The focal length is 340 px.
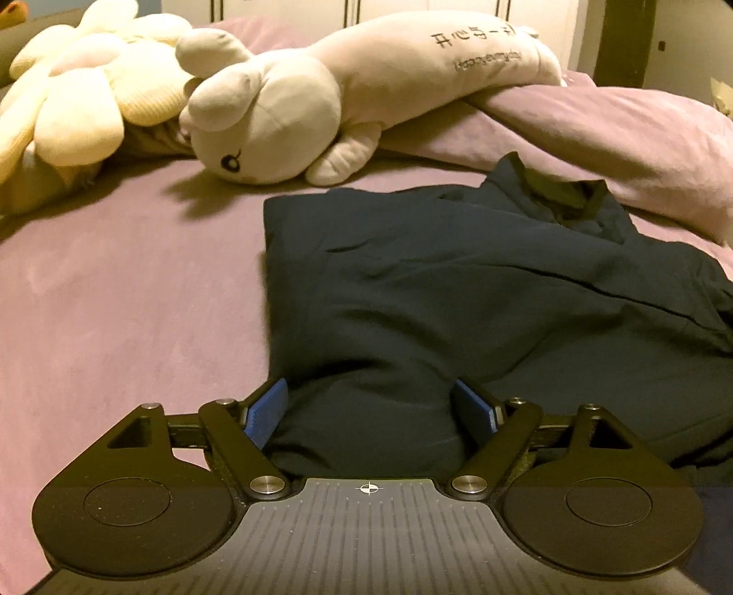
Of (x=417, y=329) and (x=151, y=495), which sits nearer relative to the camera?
(x=151, y=495)

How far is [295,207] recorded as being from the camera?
0.738ft

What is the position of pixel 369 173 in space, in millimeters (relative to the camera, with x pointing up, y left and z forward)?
(159, -1, 403)

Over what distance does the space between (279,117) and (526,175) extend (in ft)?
0.91

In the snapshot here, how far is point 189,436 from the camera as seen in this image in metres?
0.09

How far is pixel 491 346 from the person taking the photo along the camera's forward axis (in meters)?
0.16

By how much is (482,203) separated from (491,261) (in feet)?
0.38

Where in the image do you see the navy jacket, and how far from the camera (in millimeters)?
[458,284], 168 millimeters

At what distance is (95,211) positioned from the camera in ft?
1.09

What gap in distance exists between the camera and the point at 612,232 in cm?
28.7

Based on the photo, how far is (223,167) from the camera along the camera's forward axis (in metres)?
0.34

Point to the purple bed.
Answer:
(115, 293)

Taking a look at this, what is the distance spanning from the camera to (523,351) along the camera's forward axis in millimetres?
158

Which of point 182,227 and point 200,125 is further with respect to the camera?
point 182,227

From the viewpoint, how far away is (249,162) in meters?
0.33

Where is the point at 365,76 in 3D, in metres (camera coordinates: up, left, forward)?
(0.253, 0.003, 0.324)

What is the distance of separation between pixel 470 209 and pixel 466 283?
63 millimetres

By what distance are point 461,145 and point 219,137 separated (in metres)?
0.30

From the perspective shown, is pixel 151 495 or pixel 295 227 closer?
pixel 151 495
